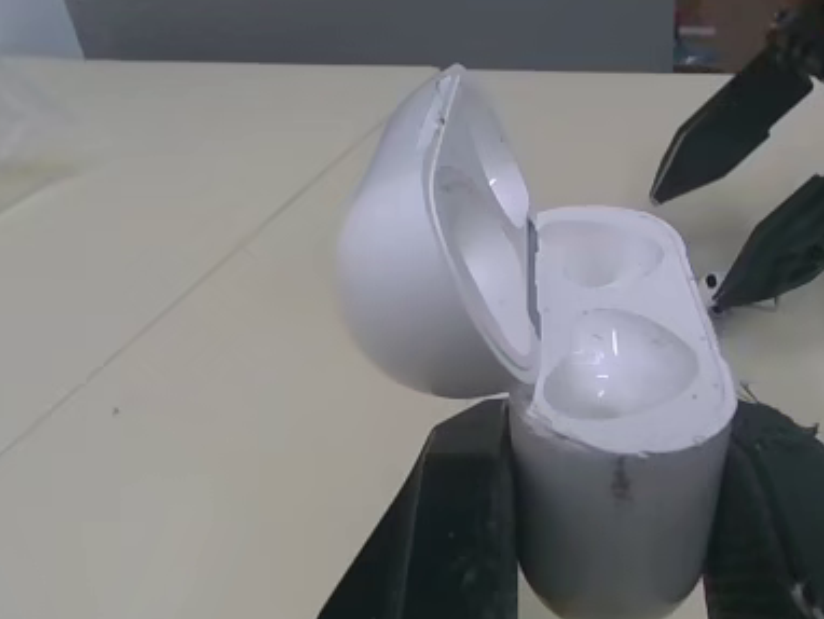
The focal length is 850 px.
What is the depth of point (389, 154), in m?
0.081
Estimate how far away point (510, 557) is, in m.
0.070
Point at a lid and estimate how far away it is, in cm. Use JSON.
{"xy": [436, 246], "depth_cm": 7.2}
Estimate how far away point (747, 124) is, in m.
0.303
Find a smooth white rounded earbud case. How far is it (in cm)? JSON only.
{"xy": [570, 311], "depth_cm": 8.9}
